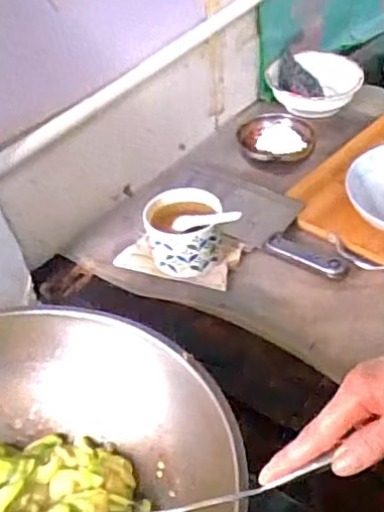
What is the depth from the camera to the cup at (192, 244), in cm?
73.0
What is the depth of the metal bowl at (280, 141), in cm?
89.0
